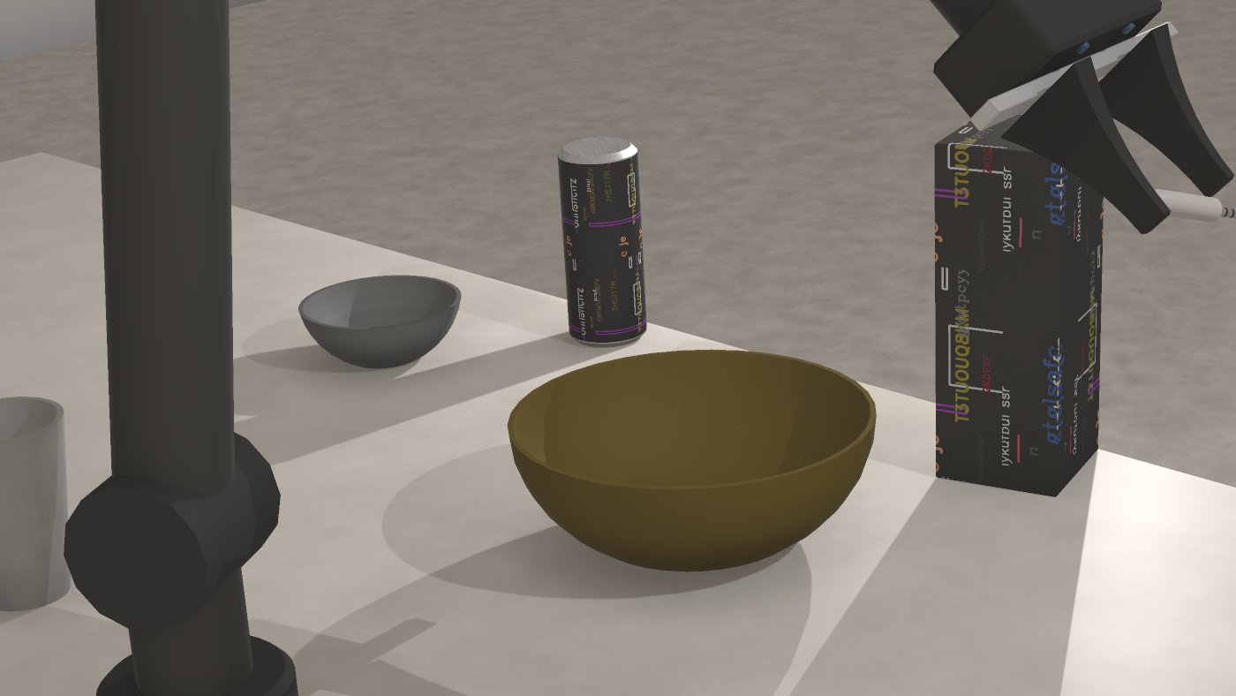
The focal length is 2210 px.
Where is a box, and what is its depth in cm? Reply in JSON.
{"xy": [1014, 313], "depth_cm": 120.0}
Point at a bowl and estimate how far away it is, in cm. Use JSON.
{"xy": [379, 311], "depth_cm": 153.1}
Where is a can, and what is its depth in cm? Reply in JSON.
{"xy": [602, 241], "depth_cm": 146.0}
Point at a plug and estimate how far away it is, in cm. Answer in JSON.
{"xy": [1194, 206], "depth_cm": 80.1}
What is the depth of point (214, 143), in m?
0.91
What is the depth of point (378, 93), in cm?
542.6
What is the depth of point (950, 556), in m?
1.16
